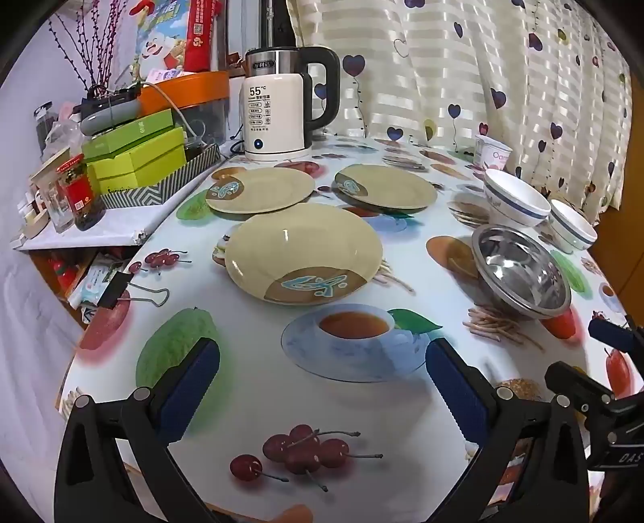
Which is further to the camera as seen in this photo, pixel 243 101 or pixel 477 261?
pixel 243 101

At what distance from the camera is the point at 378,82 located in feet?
1.601

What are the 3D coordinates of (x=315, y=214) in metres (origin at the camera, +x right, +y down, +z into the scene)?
(-0.005, -0.063, 0.275)

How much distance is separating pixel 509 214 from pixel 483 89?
1.870 ft

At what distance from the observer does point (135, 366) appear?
145mm

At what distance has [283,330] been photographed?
0.588 ft

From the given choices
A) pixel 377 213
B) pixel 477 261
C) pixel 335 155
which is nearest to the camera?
pixel 477 261

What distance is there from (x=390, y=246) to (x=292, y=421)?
0.194 meters

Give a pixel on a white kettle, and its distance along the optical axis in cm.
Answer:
(276, 117), 39.3 cm

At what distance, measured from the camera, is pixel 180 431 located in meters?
0.063

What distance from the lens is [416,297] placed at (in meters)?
0.202

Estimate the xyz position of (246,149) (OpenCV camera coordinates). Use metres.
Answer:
(-0.154, -0.252, 0.459)

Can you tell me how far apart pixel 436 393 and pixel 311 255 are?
162 millimetres

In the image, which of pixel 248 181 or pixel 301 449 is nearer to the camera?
pixel 301 449

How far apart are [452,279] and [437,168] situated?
35.7 centimetres

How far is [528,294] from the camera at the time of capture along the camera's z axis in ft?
0.649

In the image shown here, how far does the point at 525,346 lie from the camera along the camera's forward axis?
15.6 cm

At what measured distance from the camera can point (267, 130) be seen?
16.07 inches

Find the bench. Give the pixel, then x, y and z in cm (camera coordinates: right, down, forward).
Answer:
[362, 402], at (2.7, 8.4, 13.9)
